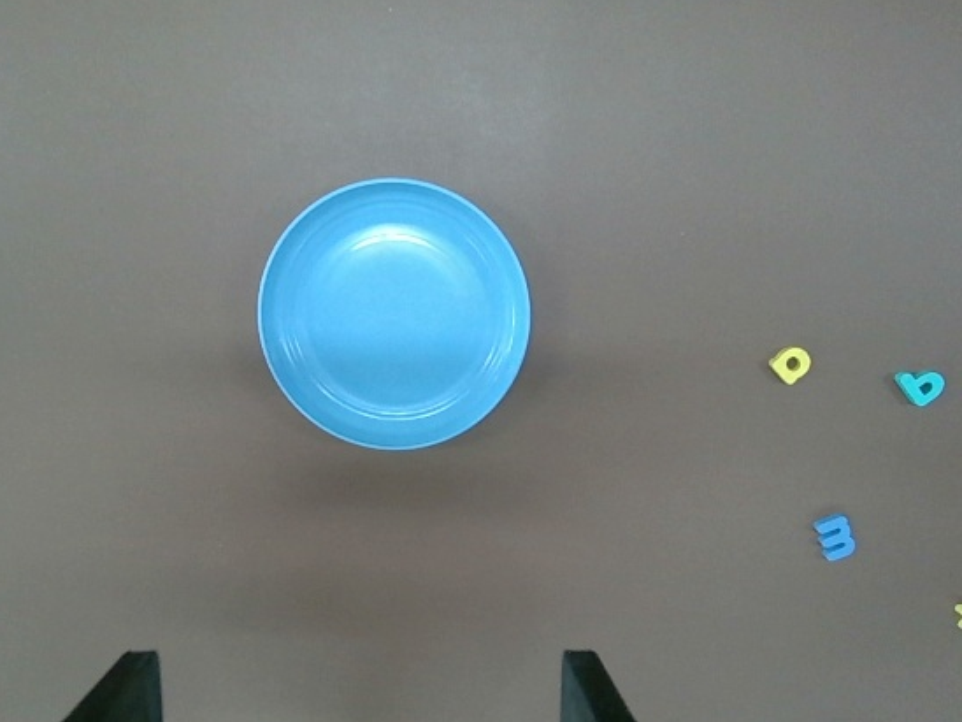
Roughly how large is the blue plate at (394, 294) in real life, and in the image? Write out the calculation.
Physical size ~ 19.5 cm
Opposite edges: (258, 314), (529, 314)
Size in the image = 529 - 258 = 271 px
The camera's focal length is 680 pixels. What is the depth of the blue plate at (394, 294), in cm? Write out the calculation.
Depth = focal length * physical size / size in the image = 680 * 19.5 / 271 = 48.9 cm
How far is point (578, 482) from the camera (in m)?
0.547
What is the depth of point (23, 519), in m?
0.568
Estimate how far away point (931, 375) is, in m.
0.511
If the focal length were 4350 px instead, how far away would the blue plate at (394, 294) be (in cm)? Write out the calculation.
Depth = focal length * physical size / size in the image = 4350 * 19.5 / 271 = 313.0 cm
